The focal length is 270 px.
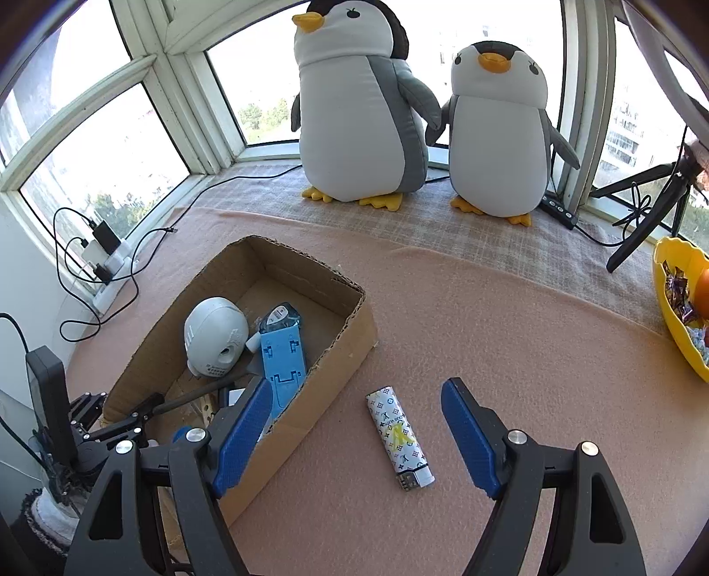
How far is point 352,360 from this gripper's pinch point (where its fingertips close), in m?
0.07

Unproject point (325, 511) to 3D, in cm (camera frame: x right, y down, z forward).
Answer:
(-2.3, 15.2, 16.3)

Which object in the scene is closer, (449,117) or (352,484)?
(352,484)

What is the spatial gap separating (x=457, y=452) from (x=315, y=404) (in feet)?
0.36

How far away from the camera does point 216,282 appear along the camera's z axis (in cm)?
25.7

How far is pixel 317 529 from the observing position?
15.5 cm

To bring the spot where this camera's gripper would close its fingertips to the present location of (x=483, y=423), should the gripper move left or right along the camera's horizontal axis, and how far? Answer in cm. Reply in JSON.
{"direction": "right", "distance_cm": 4.0}

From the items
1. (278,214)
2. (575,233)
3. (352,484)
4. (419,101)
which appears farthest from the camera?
(278,214)

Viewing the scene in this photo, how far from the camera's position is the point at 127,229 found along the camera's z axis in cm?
44.1

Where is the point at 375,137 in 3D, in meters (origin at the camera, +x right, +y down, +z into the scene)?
(0.023, -0.193, 0.266)

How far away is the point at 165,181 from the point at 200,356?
0.55m

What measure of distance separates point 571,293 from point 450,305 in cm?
13.9

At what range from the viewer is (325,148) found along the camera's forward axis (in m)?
0.30

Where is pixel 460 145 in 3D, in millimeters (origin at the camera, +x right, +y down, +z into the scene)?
(113, -176, 244)

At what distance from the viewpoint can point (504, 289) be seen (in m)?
0.23

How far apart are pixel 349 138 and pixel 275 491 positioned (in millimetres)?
361

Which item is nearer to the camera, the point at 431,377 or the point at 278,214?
the point at 431,377

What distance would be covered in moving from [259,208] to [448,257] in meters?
0.30

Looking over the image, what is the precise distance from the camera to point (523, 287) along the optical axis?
0.758 feet

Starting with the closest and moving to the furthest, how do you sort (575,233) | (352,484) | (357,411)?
(352,484) < (357,411) < (575,233)

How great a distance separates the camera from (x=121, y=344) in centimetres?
30.5

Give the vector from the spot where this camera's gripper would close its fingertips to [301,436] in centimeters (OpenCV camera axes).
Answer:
(-4.1, 5.9, 5.6)

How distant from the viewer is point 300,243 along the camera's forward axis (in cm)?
32.4

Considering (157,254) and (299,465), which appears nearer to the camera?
(299,465)

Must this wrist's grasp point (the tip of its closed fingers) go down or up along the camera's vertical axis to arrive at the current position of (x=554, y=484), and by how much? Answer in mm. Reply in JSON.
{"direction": "down", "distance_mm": 18}

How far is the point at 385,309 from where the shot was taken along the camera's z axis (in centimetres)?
24.9

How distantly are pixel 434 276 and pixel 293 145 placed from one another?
42.3 centimetres
